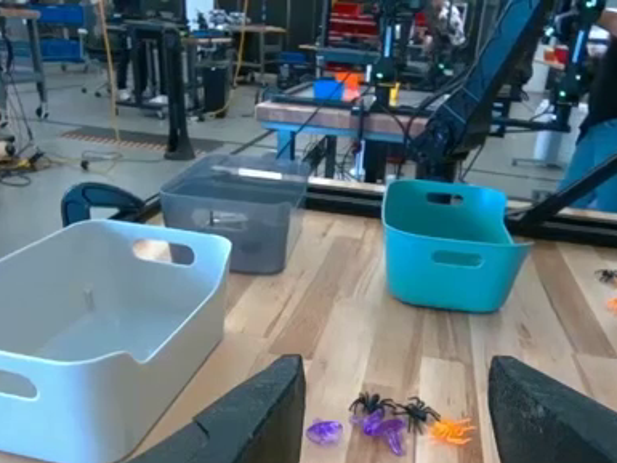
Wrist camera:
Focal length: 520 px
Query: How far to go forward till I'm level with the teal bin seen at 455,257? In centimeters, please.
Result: 37.1 centimeters
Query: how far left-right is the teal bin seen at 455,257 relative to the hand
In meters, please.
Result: 0.083 meters right
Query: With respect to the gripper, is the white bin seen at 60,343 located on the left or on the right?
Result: left
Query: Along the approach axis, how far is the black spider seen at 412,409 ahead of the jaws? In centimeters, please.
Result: 22.6 centimeters
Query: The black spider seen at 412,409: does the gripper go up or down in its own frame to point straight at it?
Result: down
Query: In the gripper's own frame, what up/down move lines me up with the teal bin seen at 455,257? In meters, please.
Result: 0.078 meters down
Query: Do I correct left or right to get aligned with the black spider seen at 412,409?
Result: right
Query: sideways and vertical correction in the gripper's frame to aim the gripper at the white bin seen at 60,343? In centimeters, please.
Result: 24.5 centimeters left, then 12.2 centimeters down
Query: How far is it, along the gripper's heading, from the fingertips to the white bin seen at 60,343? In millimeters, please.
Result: 273 millimeters
